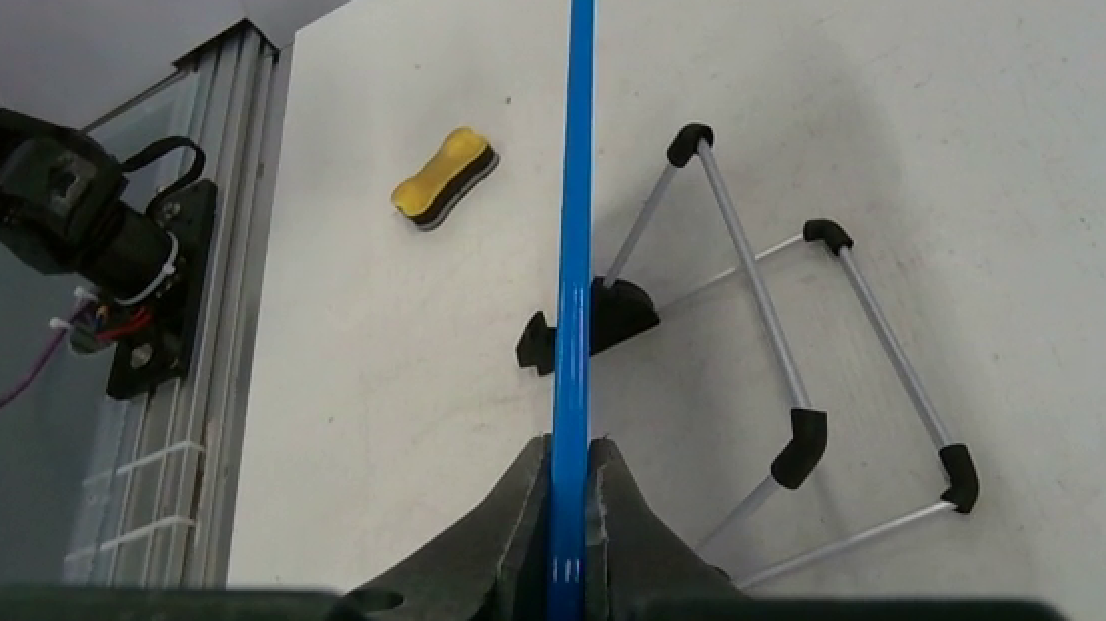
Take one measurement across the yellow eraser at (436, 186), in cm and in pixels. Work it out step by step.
True size ≈ 7.1 cm
Endpoints: (407, 216), (485, 138)
Size in pixels = √((485 - 407)² + (216 - 138)²) = 110 px
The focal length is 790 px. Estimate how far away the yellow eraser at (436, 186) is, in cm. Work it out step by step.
Depth = focal length × true size / size in pixels = 790 × 7.1 / 110 = 51.0 cm
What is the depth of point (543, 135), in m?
0.514
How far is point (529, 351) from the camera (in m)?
0.420
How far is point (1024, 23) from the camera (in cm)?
40.1
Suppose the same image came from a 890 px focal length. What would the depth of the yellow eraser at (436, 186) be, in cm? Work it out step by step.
Depth = focal length × true size / size in pixels = 890 × 7.1 / 110 = 57.4 cm
